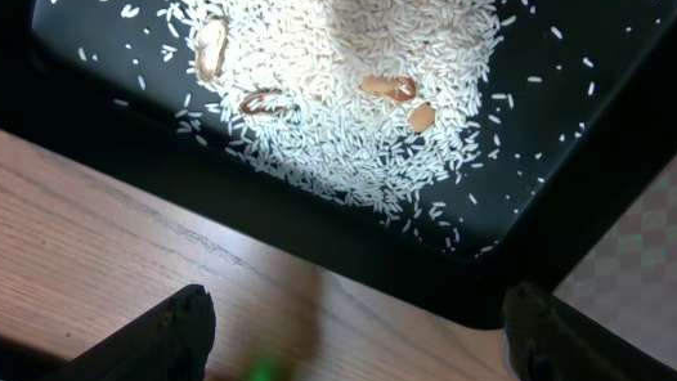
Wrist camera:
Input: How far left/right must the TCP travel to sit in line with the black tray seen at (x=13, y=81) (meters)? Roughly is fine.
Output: left by 0.15 meters
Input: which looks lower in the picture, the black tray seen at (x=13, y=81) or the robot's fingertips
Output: the robot's fingertips
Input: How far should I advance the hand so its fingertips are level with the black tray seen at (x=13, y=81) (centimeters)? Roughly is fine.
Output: 10 centimeters
